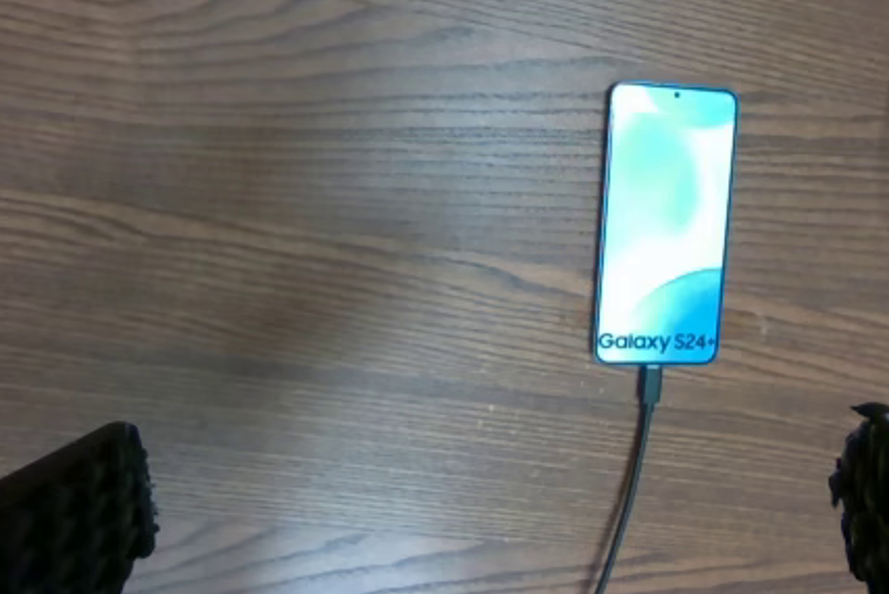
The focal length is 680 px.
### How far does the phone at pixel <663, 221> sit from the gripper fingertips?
around 30.4 cm

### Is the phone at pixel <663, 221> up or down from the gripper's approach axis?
down

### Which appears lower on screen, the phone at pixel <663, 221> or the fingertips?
the fingertips

